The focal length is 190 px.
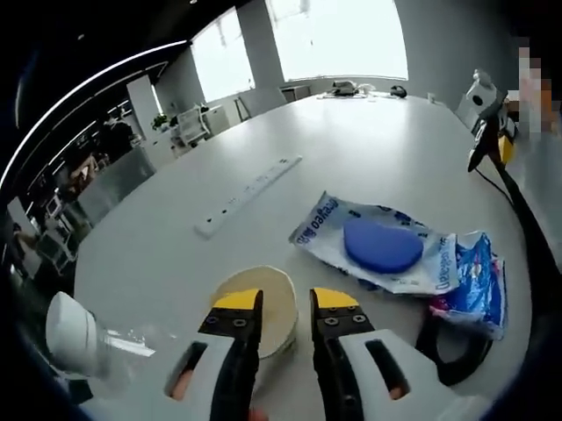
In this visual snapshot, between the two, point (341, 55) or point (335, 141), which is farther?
point (341, 55)

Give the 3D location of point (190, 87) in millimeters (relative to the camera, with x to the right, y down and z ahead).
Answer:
(-2373, -2994, 3396)

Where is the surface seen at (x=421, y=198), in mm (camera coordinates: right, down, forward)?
(235, -17, 260)

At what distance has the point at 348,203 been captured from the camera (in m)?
0.268

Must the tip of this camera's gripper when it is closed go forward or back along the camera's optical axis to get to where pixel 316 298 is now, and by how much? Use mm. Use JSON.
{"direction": "back", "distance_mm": 26}

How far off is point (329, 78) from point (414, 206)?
7.953 ft

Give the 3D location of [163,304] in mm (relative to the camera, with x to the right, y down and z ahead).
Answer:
(-177, 139, 198)

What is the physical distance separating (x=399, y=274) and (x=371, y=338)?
143mm

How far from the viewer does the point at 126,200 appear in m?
0.535

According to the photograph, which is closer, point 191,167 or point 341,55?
point 191,167

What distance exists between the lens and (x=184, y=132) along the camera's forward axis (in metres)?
2.513

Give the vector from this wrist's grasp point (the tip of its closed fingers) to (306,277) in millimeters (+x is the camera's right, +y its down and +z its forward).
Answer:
(27, 30, 82)

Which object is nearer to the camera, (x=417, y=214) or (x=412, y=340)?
(x=412, y=340)

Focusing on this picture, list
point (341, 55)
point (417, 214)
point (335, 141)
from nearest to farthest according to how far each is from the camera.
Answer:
point (417, 214)
point (335, 141)
point (341, 55)

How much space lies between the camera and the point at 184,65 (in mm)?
2993

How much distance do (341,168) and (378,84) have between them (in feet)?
7.001

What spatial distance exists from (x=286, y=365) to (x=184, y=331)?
0.131m

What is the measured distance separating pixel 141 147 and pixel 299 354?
39.70 inches

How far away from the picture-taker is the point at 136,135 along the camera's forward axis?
3527 millimetres

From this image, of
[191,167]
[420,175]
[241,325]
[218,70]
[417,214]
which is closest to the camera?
[241,325]

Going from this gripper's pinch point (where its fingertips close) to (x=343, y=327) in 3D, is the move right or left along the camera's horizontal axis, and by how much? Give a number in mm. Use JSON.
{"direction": "right", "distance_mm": 29}

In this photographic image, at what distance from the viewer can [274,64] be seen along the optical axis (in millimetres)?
2181

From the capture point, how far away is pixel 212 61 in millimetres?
2658

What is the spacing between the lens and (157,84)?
392.7 cm

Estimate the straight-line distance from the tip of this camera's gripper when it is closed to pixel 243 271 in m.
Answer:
0.033

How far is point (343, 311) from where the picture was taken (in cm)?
8.3

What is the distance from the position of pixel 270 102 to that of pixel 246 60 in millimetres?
2025
